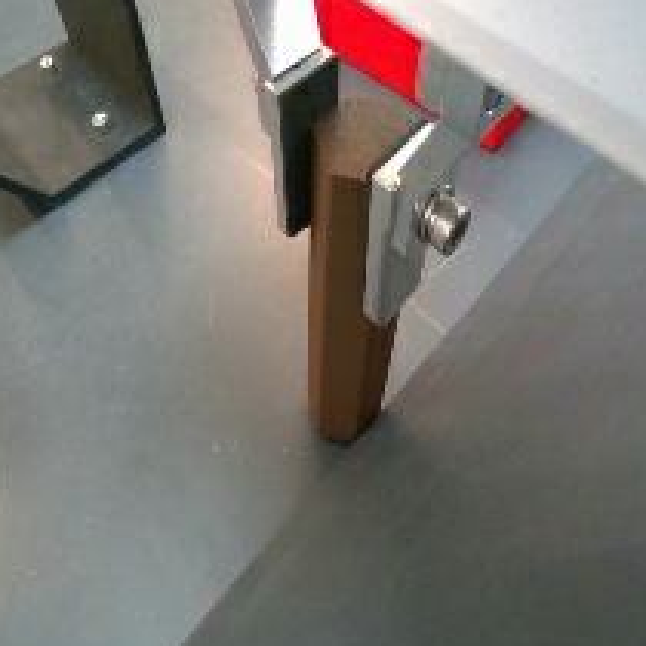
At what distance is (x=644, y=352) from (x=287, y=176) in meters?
0.103

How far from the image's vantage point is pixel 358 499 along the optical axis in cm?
15.8

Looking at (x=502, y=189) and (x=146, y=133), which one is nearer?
(x=502, y=189)

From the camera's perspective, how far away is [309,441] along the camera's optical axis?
0.205m

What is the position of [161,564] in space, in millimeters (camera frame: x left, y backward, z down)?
(62, -181, 69)

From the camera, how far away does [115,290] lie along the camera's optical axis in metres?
0.248

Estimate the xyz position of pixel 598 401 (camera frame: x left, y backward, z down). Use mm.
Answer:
(-70, -120, 15)

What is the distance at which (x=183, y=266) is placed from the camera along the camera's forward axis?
255mm

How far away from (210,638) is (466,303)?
16.1 centimetres

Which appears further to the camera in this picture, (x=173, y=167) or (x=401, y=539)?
(x=173, y=167)

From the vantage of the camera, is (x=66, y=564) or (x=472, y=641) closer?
(x=472, y=641)

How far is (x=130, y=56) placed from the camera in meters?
0.285

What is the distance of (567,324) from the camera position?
0.157m

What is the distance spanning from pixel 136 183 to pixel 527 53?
263mm

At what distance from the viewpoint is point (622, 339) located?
0.132 m

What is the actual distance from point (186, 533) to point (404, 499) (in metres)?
0.093

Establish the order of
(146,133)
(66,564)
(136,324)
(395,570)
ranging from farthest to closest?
1. (146,133)
2. (136,324)
3. (66,564)
4. (395,570)

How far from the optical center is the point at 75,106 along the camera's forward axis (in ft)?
1.040

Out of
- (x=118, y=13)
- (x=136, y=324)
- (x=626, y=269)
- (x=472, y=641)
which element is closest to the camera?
(x=472, y=641)

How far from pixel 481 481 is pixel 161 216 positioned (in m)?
0.213

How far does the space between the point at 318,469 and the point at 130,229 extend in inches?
6.04

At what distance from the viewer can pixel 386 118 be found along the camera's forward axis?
0.459 feet

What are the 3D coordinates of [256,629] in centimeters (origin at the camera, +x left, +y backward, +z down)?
(1.9, -13.8, 6.7)
